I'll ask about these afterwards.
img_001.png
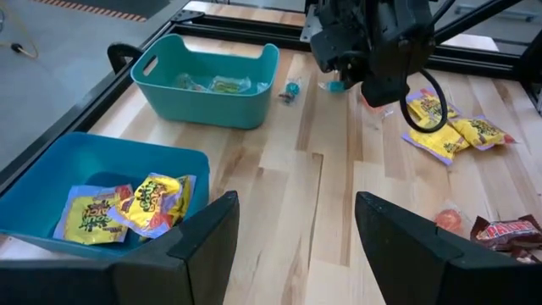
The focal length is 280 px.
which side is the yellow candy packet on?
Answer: left
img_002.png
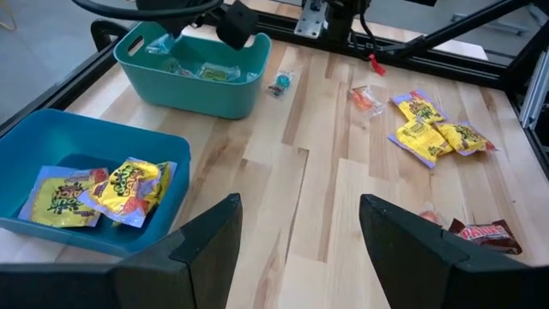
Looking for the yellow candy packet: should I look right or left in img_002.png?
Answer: right
